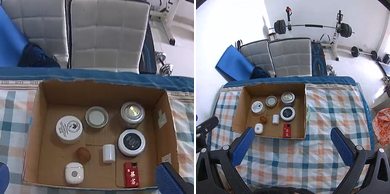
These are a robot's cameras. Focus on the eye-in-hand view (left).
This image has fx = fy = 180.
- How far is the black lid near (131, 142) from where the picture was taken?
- 0.447 m.
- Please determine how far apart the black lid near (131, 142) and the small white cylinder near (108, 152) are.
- 0.066 m.
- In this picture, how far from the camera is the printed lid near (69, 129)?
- 0.449 m.
